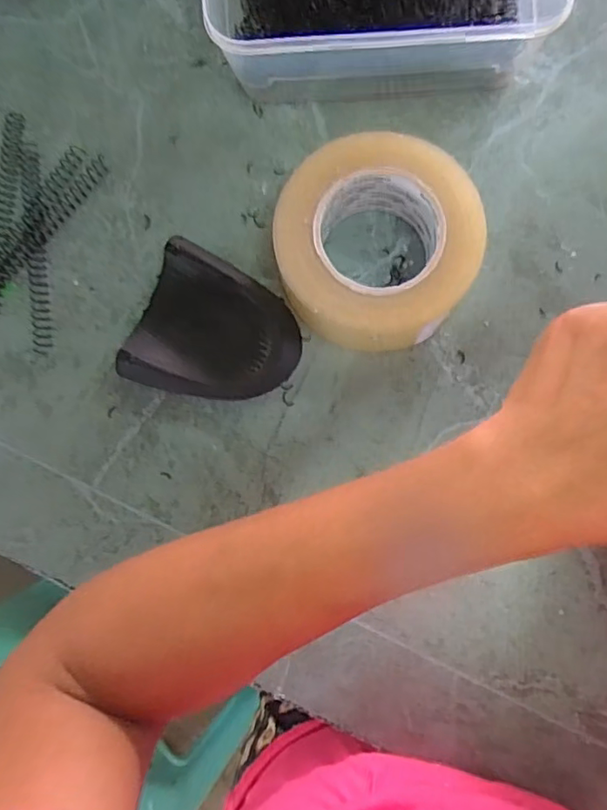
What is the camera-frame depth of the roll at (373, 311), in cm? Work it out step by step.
Edge pixels: (378, 131), (378, 352)
Actual size parallel to the image plane ≈ 14.6 cm
Apparent size = 352 − 131 = 221 px
Focal length ≈ 570 px
Distance from the camera = focal length × actual size ÷ apparent size = 570 × 14.6 ÷ 221 = 37.7 cm
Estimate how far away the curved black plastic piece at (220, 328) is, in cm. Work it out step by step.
Edge pixels: (148, 303), (296, 368)
Actual size parallel to the image plane ≈ 10.9 cm
Apparent size = √((296 − 148)² + (368 − 303)²) = 162 px
Distance from the camera = focal length × actual size ÷ apparent size = 570 × 10.9 ÷ 162 = 38.4 cm
